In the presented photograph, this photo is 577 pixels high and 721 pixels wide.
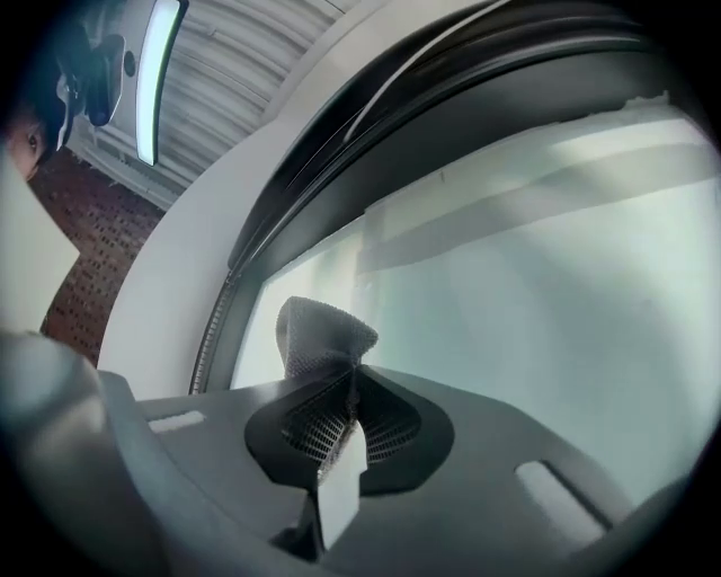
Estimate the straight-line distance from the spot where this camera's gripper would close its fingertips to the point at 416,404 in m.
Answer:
0.053

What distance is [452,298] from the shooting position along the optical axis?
3.73 inches

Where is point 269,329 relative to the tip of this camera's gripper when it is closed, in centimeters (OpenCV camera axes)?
(-15.3, 2.5, 17.0)

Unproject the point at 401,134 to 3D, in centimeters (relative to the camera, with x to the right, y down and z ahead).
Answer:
(3.3, -12.1, 10.8)

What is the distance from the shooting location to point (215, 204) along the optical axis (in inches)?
17.51

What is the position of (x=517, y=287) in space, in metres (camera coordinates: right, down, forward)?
(0.082, 0.001, 0.070)

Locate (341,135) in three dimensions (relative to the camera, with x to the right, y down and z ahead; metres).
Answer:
(-0.015, -0.127, 0.116)

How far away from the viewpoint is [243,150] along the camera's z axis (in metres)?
0.535

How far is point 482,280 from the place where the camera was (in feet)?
0.280

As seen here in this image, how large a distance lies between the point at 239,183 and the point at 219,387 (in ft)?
2.248

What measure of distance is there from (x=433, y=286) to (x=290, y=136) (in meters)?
1.140

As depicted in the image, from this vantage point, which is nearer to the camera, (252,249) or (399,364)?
(399,364)

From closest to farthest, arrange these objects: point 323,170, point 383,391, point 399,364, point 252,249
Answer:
point 383,391, point 399,364, point 323,170, point 252,249

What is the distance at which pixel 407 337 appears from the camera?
0.344 ft

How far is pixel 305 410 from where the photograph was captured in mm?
63

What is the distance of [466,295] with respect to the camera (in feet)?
0.292

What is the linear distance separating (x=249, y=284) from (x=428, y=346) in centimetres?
47.4

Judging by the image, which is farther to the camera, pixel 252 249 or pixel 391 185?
pixel 252 249

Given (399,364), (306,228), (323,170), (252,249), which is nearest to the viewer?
(399,364)

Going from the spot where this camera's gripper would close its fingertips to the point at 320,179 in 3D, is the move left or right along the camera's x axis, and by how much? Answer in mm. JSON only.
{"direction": "left", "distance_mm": 32}

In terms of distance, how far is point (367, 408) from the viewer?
90 millimetres

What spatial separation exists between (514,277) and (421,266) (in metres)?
0.060

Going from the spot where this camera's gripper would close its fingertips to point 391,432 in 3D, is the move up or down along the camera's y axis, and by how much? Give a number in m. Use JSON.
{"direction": "down", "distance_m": 0.021}

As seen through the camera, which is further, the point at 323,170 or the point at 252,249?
the point at 252,249

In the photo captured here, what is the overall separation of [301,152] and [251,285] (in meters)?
0.391

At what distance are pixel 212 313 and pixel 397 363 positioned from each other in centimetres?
49.3

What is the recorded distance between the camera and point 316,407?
6.9 cm
